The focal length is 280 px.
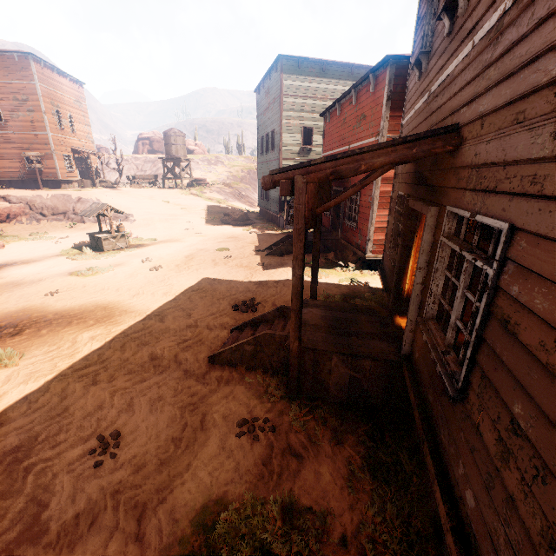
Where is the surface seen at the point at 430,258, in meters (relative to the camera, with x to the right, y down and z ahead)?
(2.07, -0.27, 3.78)

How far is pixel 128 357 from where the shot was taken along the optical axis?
19.6ft

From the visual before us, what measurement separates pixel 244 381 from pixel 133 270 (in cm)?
840

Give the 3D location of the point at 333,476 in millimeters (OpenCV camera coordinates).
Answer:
(718, 2583, 3617)

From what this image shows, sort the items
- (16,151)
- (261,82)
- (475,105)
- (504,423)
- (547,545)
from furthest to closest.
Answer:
(16,151)
(261,82)
(475,105)
(504,423)
(547,545)

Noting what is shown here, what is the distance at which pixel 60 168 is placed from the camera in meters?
27.4

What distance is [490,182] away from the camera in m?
2.31

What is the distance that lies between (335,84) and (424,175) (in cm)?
1910

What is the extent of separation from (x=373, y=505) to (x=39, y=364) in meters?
6.54

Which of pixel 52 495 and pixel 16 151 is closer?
pixel 52 495

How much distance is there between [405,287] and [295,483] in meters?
3.99

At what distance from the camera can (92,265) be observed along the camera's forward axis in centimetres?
1194

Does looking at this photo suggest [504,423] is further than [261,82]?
No

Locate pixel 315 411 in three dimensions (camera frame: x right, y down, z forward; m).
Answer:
(0.63, 2.21, 4.62)

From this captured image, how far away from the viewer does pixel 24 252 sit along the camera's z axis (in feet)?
46.4

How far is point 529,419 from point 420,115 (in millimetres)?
5472

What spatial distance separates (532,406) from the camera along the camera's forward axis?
1.59 m

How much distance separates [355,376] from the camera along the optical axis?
455 centimetres

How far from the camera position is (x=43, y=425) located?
4.32 meters

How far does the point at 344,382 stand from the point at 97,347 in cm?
546

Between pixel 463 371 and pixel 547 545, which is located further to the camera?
pixel 463 371

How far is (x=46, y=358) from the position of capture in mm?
5902

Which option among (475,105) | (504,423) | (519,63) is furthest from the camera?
(475,105)
